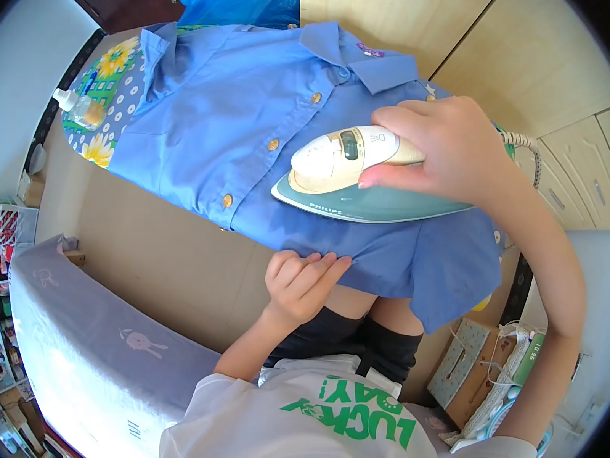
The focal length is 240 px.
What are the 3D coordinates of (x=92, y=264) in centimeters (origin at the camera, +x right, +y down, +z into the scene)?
(-100.0, 16.3, 76.0)

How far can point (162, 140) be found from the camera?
0.790 ft

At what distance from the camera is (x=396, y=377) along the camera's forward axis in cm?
38.0

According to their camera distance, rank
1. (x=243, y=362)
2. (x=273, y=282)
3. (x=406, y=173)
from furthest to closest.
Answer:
1. (x=243, y=362)
2. (x=273, y=282)
3. (x=406, y=173)

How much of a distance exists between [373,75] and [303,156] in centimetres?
18.5

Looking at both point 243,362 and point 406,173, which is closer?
point 406,173

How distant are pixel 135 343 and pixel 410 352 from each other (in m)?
0.690

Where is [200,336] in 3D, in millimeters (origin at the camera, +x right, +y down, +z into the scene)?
(-403, 422, 781)

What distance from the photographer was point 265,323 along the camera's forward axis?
0.297 metres

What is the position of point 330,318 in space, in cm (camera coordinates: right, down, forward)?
(4.7, 15.9, 39.7)

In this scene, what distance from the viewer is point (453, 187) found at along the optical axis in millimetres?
137

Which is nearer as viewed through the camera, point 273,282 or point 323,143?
point 323,143

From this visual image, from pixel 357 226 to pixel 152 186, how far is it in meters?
0.261

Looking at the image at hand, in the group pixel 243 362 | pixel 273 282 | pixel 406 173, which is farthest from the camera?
pixel 243 362

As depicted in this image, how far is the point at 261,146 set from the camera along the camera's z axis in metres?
0.259

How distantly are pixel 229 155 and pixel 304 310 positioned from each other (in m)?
0.192

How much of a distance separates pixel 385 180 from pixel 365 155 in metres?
0.022

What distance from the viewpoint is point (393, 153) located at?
0.153 m

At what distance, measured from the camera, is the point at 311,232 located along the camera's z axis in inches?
10.19

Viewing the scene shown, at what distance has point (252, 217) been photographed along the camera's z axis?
0.849ft

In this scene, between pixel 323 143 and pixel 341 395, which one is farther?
pixel 341 395

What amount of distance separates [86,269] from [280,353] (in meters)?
1.085

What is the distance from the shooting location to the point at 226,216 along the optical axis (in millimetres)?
257
